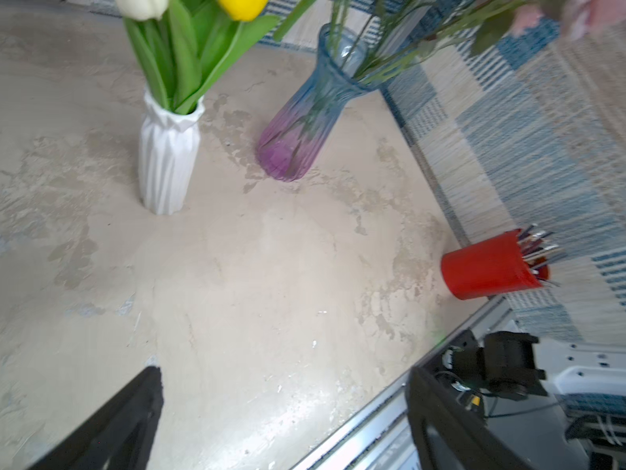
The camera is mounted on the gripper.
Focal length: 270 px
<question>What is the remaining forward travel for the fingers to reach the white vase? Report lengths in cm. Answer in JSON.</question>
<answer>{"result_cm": 20.6}</answer>
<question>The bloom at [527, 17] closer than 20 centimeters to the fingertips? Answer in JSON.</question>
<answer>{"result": false}</answer>
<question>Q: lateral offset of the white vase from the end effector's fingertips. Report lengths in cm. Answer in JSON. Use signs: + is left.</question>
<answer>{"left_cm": 11.5}</answer>
